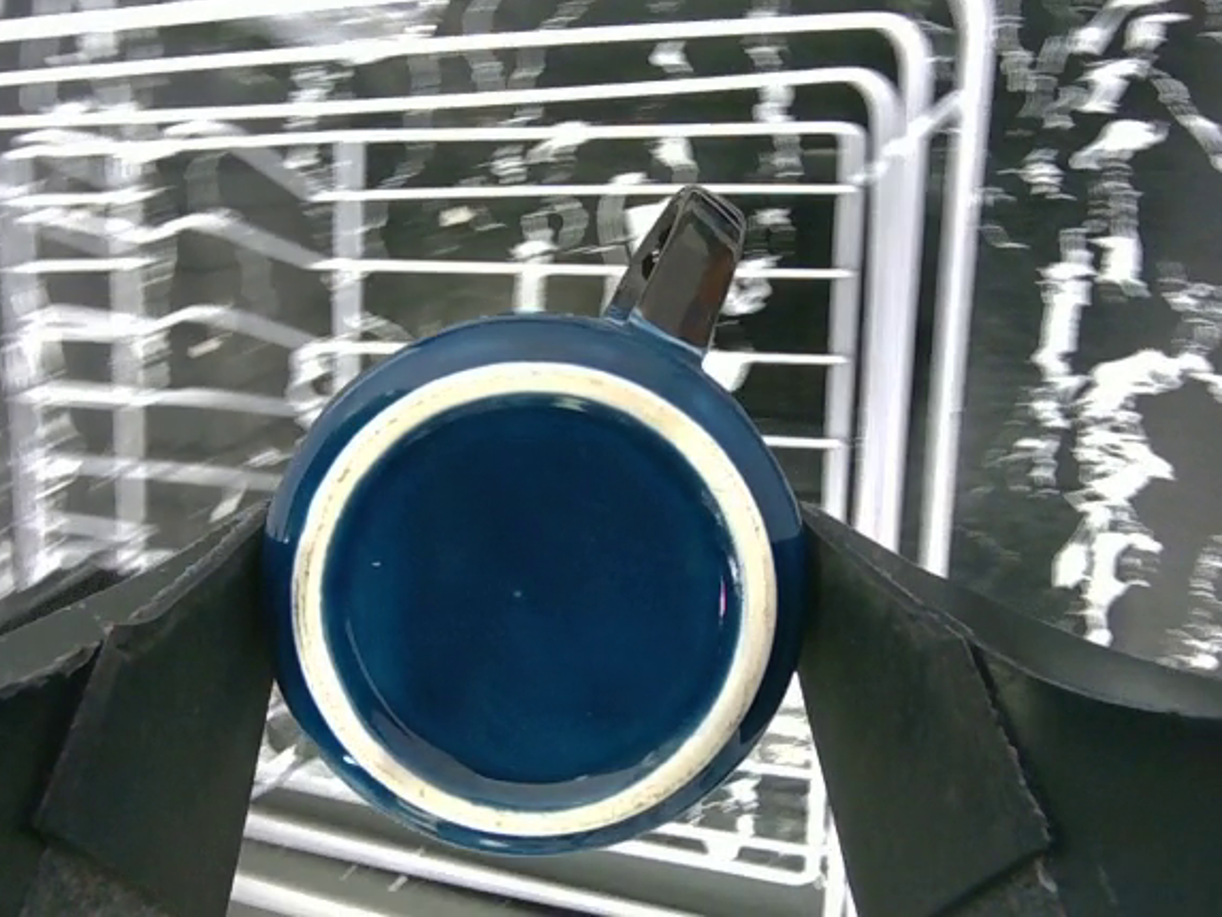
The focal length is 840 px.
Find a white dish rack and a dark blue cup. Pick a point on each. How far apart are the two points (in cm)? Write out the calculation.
White dish rack: at (43, 158), depth ≈ 40.1 cm
Dark blue cup: at (536, 566), depth ≈ 11.9 cm
Offset in the image plane ≈ 28.3 cm
Depth offset = 40.1 − 11.9 = 28.2 cm
Distance = √(offset in the image plane² + depth offset²) = √(28.3² + 28.2²) = 40.0 cm
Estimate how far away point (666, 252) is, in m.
0.15
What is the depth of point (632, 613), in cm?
11.9
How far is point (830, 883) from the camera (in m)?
0.32
